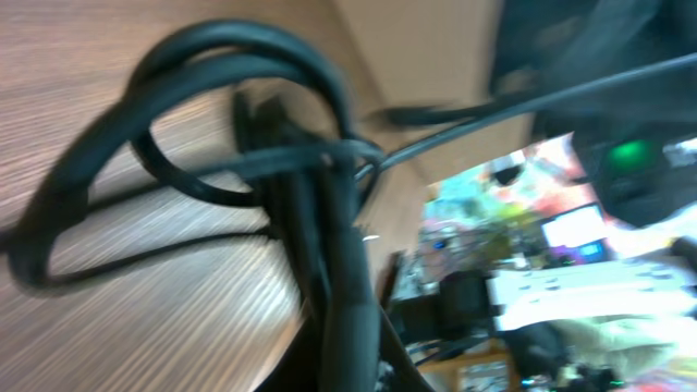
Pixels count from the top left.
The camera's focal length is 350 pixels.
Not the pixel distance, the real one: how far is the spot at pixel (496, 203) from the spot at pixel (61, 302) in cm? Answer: Somewhere around 247.1 cm.
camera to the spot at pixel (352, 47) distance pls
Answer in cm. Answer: Roughly 81.4 cm.
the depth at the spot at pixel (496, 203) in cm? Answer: 238.8 cm, roughly.
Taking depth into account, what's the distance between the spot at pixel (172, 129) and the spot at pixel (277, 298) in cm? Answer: roughly 19.3 cm
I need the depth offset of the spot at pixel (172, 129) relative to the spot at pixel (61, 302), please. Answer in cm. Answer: 11.0 cm behind.
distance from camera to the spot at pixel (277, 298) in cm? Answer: I'd estimate 36.2 cm.
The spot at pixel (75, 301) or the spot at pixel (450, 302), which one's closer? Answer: The spot at pixel (75, 301), I think.
